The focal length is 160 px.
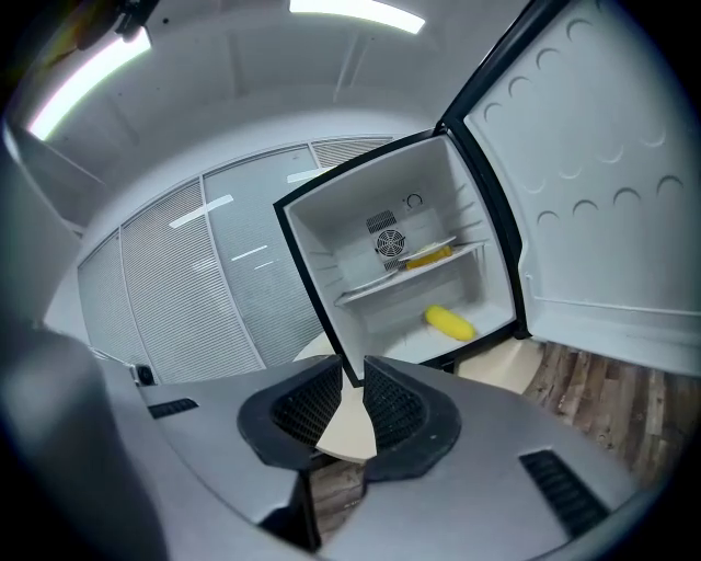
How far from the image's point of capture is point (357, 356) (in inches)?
13.85

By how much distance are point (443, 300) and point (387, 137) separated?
214.0 centimetres

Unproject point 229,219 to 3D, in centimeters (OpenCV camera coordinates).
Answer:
(-101.5, -47.1, 114.8)

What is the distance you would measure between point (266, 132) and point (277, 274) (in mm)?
1500

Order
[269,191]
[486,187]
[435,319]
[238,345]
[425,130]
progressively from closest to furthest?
[486,187], [425,130], [435,319], [238,345], [269,191]

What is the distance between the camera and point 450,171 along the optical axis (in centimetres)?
28.5

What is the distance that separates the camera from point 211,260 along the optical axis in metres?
1.092

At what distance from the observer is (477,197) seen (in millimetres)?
252

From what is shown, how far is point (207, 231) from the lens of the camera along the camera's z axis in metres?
1.088

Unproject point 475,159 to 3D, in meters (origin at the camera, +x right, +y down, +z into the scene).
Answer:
(0.207, -0.196, 0.203)

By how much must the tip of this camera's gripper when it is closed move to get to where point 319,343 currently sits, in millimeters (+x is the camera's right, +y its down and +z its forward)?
(-152, 273, 655)

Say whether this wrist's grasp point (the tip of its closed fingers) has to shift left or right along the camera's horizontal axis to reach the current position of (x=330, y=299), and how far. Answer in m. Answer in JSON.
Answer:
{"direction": "left", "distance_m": 0.041}

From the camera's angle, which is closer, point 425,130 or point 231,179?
point 425,130

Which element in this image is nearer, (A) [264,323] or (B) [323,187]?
(B) [323,187]

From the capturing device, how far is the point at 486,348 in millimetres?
290

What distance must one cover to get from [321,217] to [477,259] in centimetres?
39.6

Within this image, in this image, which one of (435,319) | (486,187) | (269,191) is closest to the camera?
(486,187)

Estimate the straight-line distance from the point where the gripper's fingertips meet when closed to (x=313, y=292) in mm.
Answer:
236

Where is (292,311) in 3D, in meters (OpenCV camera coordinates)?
(-0.468, 0.280, 1.253)

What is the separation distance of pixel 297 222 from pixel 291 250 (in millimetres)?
65

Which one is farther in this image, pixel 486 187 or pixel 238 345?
pixel 238 345

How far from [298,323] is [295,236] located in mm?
1088

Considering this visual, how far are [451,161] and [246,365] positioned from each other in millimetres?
1657

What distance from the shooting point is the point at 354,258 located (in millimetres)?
511

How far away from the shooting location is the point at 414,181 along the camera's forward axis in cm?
42.1

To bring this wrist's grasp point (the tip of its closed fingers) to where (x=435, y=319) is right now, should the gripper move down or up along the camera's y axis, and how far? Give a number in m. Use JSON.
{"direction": "down", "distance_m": 0.051}

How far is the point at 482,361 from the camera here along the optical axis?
0.881ft
